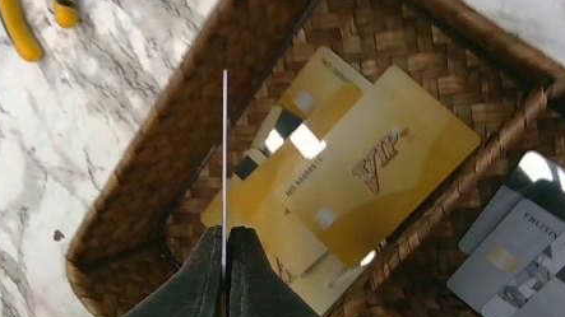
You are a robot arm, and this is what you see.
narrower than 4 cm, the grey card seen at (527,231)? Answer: yes
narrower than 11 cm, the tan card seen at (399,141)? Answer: yes
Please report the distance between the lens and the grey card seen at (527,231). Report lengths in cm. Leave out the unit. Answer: 22.1
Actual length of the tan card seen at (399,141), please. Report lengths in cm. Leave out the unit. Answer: 8.5
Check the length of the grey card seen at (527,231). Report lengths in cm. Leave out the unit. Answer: 5.4
